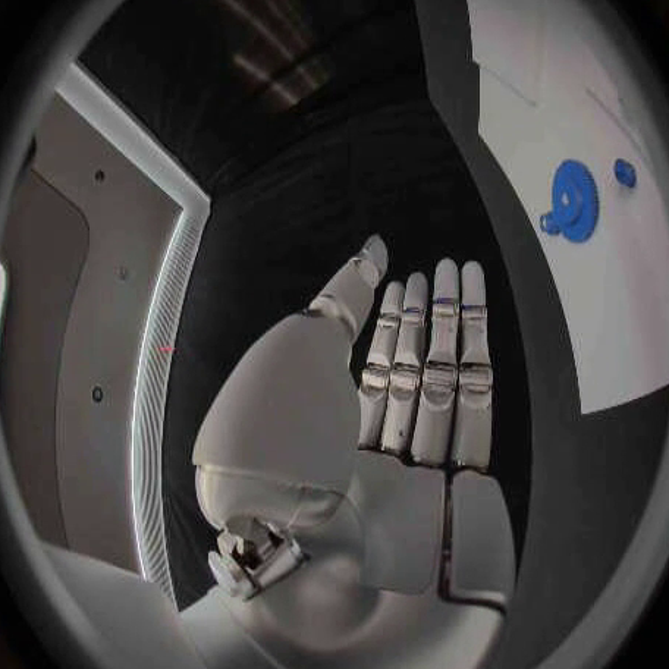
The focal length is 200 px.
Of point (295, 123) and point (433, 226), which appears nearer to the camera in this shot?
point (433, 226)

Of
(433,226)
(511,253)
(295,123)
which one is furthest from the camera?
(295,123)

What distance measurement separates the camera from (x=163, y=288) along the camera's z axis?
3.793ft

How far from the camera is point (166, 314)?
1180 mm

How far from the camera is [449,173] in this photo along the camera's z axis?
0.68 meters

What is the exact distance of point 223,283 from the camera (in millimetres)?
1079

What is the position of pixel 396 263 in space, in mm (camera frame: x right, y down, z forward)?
(230, -212, 702)

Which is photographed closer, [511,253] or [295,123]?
[511,253]

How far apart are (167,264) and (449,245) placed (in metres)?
1.78

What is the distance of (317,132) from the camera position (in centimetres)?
106.1

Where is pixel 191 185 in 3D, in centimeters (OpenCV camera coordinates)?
(-123.4, -102.0, 127.9)

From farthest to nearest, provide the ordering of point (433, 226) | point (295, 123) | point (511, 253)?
point (295, 123)
point (433, 226)
point (511, 253)

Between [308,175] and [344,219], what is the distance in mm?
397

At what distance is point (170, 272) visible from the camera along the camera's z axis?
3.926 ft

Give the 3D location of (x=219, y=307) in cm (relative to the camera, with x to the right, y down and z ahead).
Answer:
(-67.2, -12.6, 105.2)

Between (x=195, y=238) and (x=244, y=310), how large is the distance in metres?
0.95

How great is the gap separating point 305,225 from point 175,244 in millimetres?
1152

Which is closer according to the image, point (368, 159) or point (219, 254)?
point (368, 159)

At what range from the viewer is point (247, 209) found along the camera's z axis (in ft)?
3.81

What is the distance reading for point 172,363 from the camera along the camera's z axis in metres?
1.19

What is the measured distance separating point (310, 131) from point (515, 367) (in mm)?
1449

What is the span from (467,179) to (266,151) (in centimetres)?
128.3

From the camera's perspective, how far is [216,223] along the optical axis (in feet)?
4.29
